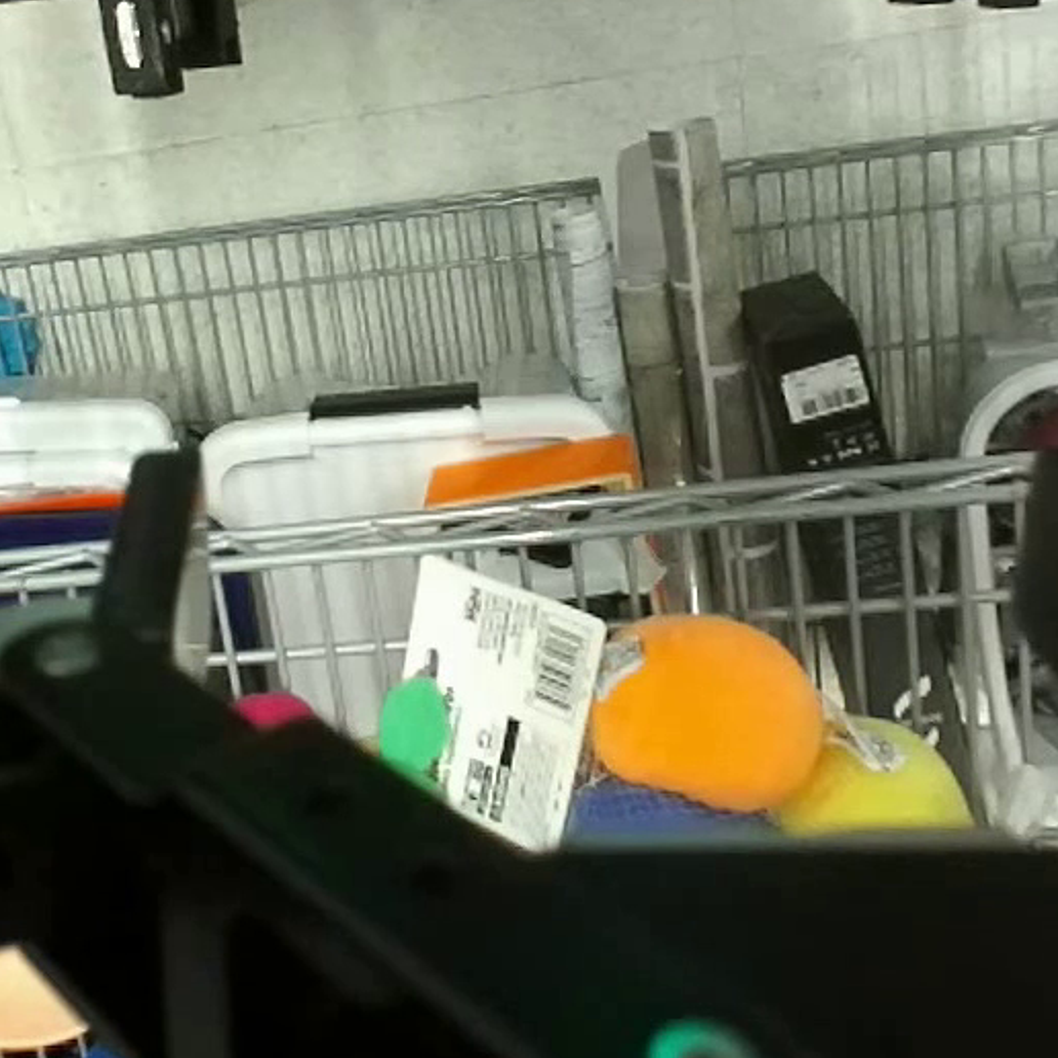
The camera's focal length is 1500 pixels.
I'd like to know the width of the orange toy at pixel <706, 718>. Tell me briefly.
About 7.7 centimetres, judging by the image.

